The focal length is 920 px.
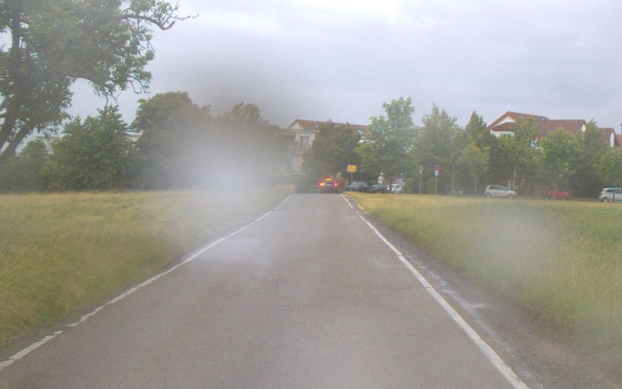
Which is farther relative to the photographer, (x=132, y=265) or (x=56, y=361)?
(x=132, y=265)

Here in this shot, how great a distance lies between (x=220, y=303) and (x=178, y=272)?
455 cm

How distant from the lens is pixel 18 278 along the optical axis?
10397 mm

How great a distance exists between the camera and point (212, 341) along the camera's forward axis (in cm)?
886

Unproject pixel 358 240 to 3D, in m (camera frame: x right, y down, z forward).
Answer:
(1.20, 1.12, 23.34)

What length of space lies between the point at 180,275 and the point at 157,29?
5687 mm

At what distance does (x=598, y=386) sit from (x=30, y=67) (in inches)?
558

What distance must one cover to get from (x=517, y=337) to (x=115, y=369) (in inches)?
169

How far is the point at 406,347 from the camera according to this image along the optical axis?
28.4ft

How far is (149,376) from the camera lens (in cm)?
733

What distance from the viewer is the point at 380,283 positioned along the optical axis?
548 inches

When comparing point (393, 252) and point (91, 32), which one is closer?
point (91, 32)

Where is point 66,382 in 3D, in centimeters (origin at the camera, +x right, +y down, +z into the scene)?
(-186, 137, 716)

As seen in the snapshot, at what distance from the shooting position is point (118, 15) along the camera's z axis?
58.6ft

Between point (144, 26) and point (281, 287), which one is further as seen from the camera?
point (144, 26)

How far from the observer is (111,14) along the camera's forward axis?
700 inches

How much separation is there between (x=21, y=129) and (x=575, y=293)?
13.9 metres

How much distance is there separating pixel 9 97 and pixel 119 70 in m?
4.92

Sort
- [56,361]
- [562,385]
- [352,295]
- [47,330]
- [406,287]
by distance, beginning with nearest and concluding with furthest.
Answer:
[562,385], [56,361], [47,330], [352,295], [406,287]

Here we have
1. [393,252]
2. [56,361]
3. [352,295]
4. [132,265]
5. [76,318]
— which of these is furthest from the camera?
[393,252]

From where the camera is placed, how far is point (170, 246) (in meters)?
18.2

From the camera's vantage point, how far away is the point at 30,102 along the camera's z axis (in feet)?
63.4

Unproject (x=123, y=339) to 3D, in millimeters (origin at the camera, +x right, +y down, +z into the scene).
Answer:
(-1785, 1322, 8924)
